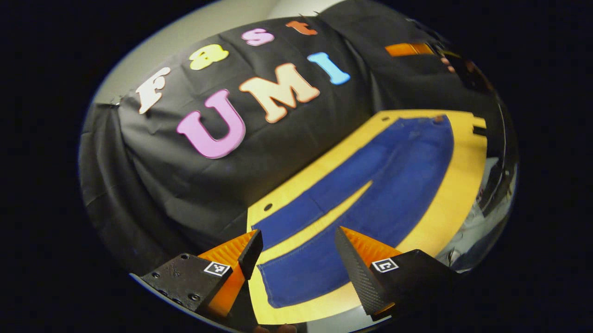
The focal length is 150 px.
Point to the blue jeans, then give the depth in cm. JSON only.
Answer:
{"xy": [380, 184], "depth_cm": 39.0}

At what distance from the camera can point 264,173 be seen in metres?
0.723

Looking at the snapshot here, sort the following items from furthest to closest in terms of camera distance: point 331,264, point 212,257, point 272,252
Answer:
point 272,252
point 331,264
point 212,257

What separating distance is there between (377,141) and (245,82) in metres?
0.677

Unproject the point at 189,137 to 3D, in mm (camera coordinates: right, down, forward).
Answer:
(-467, -158, 519)

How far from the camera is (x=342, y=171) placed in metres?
0.578

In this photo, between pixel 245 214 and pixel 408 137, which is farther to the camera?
pixel 245 214

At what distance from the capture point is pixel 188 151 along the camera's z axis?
53.7 centimetres

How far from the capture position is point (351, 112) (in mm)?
799

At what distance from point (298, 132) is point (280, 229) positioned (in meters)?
0.513

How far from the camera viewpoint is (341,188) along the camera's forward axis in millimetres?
495

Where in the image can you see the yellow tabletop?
(458,194)

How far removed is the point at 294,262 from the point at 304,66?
949mm

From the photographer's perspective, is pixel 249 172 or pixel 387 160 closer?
pixel 387 160

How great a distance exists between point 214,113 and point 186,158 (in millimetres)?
265

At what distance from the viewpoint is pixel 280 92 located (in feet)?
2.034

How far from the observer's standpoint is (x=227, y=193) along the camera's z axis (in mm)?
675

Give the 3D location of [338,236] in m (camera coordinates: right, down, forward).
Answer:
(0.039, 0.070, 0.118)

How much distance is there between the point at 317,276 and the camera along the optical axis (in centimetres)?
24.9
